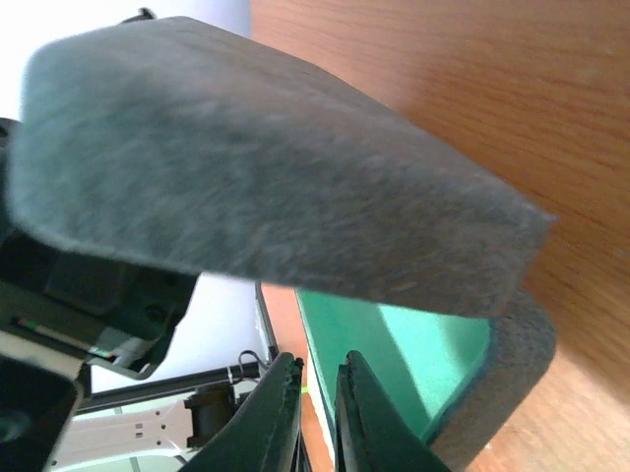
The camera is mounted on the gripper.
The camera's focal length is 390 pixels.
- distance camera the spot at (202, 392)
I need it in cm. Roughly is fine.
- 53 centimetres
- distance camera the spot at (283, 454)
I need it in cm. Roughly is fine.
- 6 centimetres
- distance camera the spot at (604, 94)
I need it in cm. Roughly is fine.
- 8 centimetres
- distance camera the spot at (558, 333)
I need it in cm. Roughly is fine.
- 10 centimetres
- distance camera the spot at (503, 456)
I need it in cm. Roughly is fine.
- 13 centimetres
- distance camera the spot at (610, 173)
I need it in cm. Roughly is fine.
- 8 centimetres
